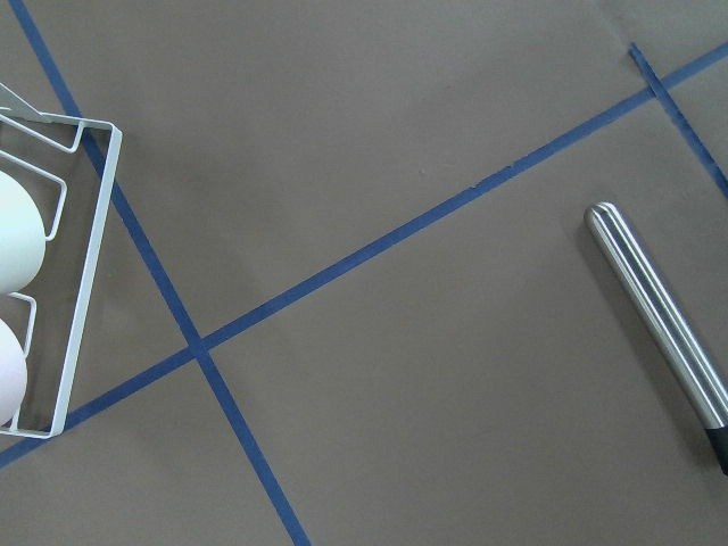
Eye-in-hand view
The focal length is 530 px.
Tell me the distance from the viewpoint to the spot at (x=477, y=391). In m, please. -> 0.378 m
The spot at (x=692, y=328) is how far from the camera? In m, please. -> 0.385 m
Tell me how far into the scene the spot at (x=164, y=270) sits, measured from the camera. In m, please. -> 0.387 m
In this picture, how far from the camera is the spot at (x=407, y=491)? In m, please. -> 0.369 m
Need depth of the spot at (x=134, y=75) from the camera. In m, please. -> 0.406 m
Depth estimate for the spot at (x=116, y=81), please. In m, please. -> 0.405 m
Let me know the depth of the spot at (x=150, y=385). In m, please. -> 0.376 m
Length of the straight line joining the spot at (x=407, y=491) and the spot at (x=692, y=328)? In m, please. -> 0.238 m
